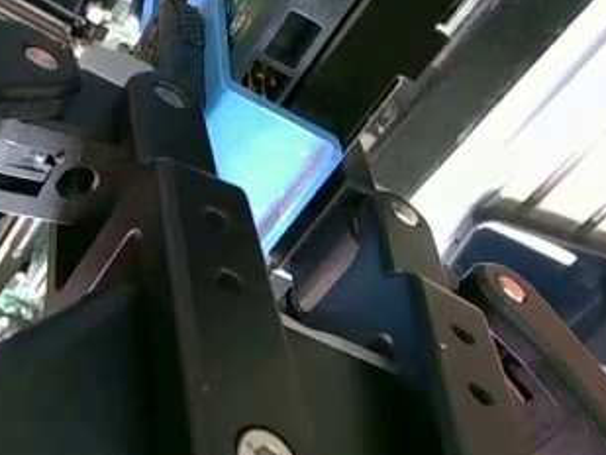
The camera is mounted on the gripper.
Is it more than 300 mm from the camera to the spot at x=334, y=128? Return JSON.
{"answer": false}
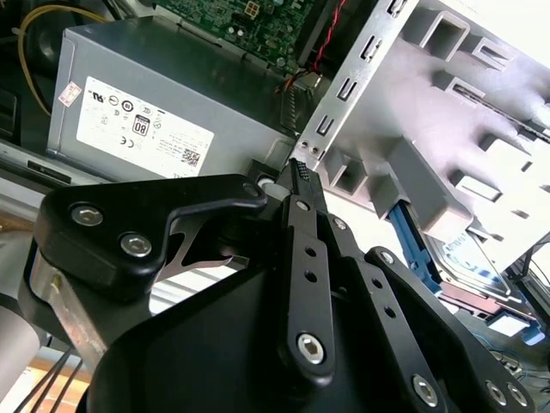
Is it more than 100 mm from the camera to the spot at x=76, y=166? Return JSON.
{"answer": true}
